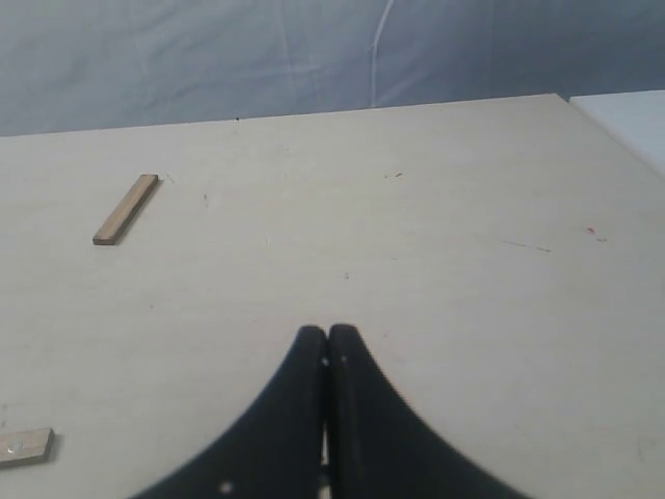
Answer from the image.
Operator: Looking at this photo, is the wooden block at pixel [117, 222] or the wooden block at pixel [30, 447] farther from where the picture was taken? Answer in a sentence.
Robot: The wooden block at pixel [117, 222] is more distant.
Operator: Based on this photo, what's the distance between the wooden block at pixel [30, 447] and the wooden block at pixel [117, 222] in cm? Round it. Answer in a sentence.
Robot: My estimate is 22 centimetres.
